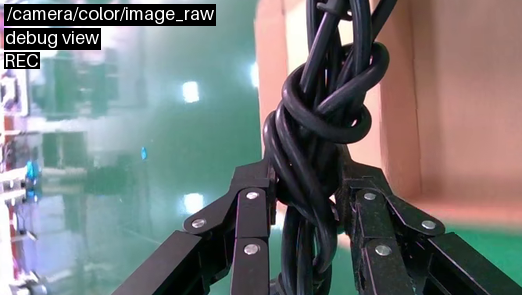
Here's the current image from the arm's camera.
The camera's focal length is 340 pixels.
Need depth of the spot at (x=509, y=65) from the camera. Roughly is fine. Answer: approx. 25 cm
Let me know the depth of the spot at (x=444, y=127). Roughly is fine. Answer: approx. 30 cm
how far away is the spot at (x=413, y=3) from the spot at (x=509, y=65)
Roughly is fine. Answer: approx. 11 cm
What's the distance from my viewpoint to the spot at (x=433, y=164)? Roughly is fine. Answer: approx. 31 cm
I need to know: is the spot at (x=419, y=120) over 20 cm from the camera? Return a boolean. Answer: true
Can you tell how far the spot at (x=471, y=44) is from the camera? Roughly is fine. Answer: approx. 27 cm
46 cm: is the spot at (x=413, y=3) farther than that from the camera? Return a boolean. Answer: false
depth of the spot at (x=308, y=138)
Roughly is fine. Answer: approx. 14 cm
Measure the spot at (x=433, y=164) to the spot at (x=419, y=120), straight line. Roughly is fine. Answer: approx. 4 cm
